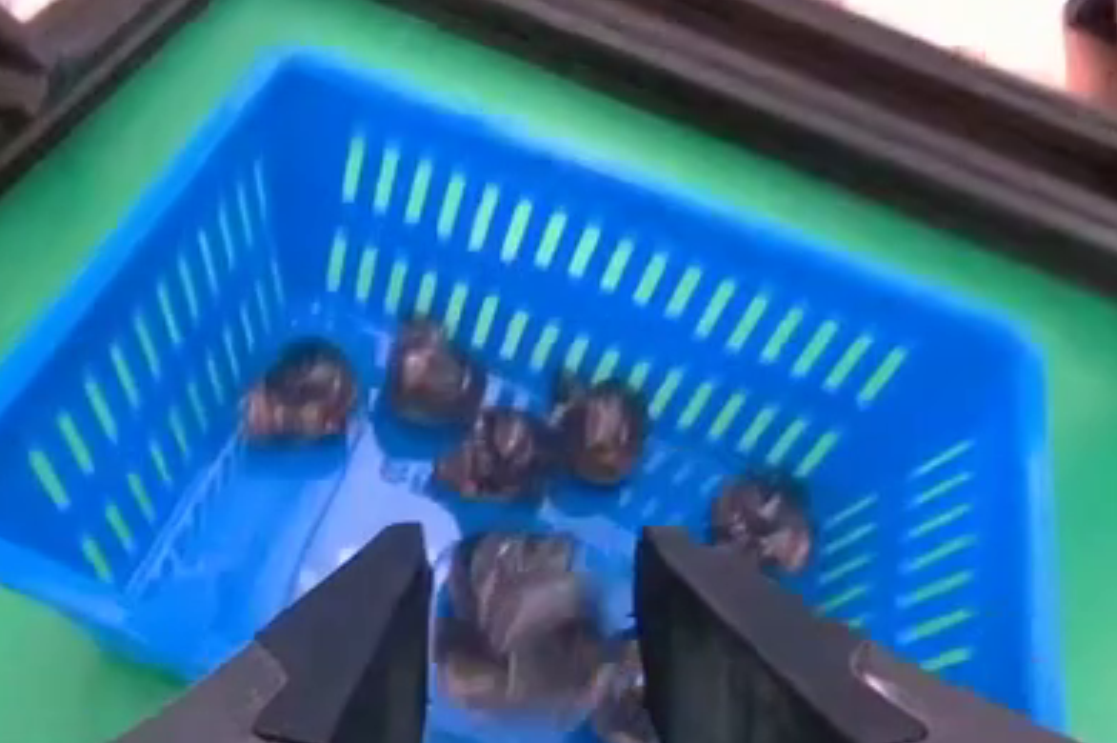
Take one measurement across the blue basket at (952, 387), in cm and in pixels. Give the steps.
Physical size ≈ 15.4 cm
Opposite edges: (75, 280), (1057, 693)
Size in pixels = √((1057 − 75)² + (693 − 280)²) = 1065 px
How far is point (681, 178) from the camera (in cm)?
25.9
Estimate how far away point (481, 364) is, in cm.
20.9
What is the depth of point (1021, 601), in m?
0.140
